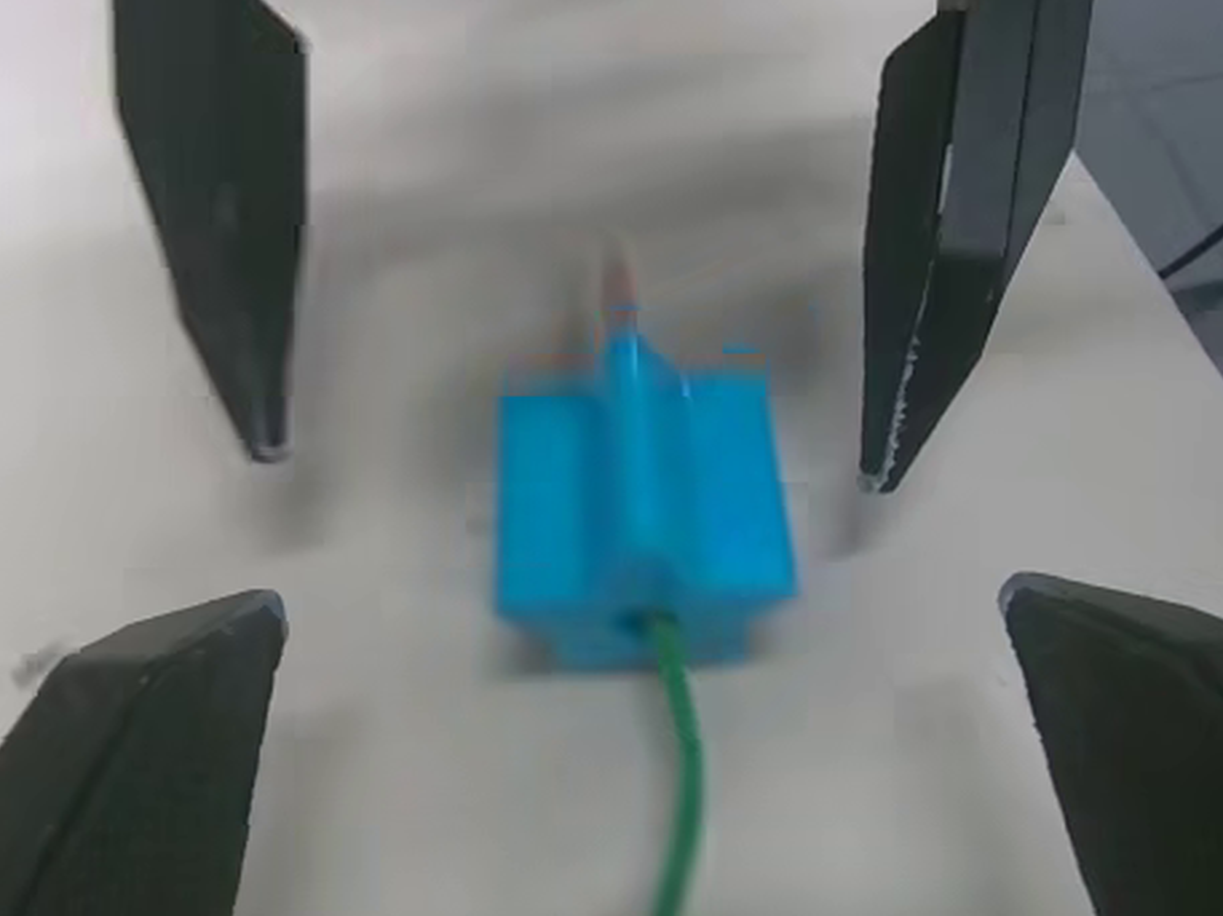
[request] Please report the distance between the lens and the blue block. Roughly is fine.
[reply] About 5 in.
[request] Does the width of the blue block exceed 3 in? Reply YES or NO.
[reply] NO.
